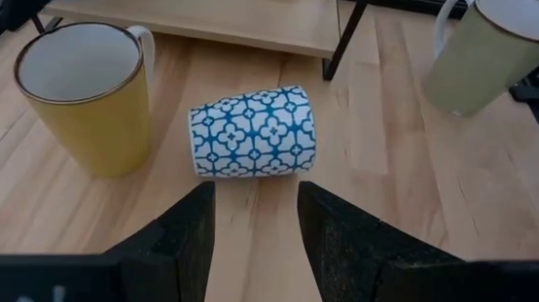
Q: in this photo, which way does the blue-and-white patterned mug at pixel (253,140) have to slide to end up at the yellow mug at pixel (82,76): right or left?
A: Left.
Q: Which vertical direction, in this photo, should the gripper move to put distance between itself and the wooden board at pixel (257,6)?
A: Down.
Q: The blue-and-white patterned mug at pixel (253,140) doesn't move, so does the wooden board at pixel (257,6) have to travel farther from the camera or closer to the camera to get to it?
A: Closer.
